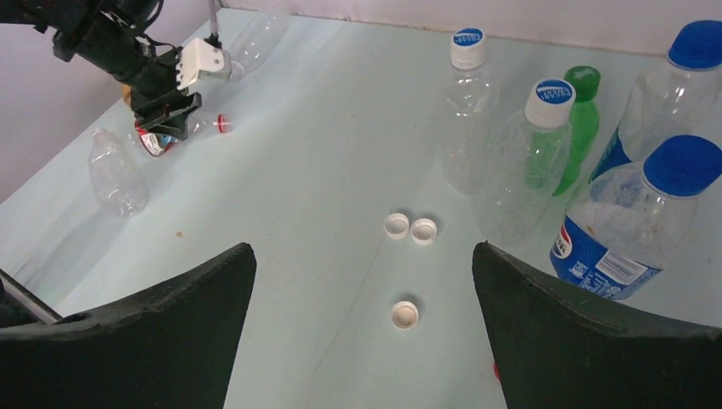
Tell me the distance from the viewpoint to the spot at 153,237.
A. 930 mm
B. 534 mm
B
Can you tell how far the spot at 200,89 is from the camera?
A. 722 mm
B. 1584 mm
A
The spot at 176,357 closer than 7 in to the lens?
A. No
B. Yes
B
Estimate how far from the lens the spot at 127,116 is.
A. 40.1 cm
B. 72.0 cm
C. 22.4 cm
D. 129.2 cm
B
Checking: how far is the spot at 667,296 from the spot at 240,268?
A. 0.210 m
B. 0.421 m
B
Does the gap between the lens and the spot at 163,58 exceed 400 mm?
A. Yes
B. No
A
